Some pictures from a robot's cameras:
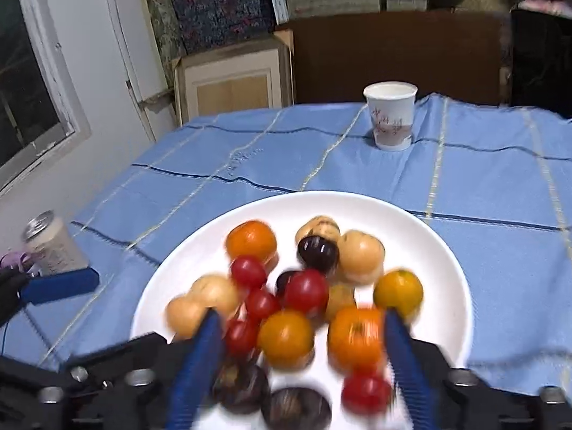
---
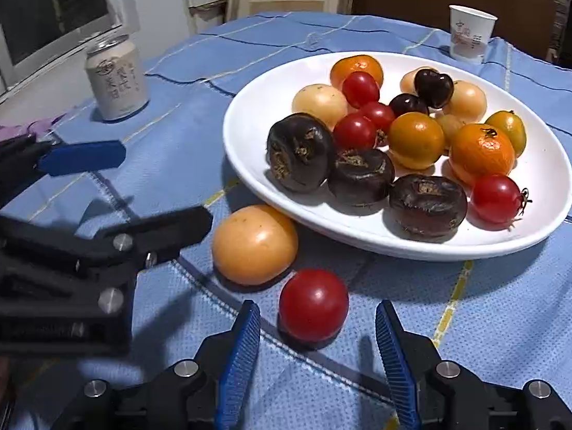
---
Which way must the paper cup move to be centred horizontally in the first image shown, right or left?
Left.
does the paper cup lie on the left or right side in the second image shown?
Right.
